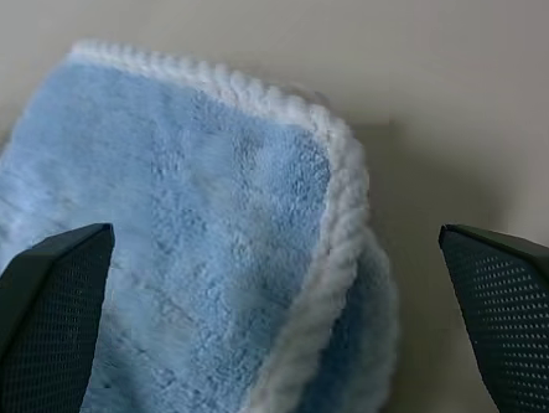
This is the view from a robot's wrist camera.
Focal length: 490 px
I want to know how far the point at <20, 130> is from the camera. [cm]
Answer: approximately 19.3 cm
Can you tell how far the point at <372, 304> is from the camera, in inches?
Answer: approximately 4.4 in
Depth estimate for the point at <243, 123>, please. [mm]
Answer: approximately 139 mm
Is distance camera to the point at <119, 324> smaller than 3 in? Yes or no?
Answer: no
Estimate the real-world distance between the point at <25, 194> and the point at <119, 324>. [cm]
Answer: approximately 8.1 cm
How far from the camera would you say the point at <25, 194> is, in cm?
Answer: approximately 17.3 cm
